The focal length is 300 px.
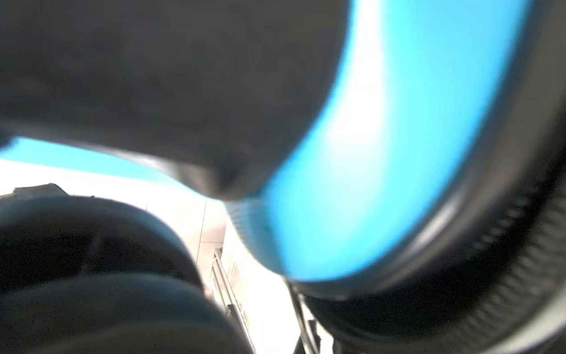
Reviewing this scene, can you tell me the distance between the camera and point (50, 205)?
57 millimetres

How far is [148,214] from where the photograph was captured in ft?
0.224

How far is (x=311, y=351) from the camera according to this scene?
0.262 feet

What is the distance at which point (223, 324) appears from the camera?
57 millimetres

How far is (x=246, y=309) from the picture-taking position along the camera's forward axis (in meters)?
0.537

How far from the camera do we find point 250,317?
51.3 cm
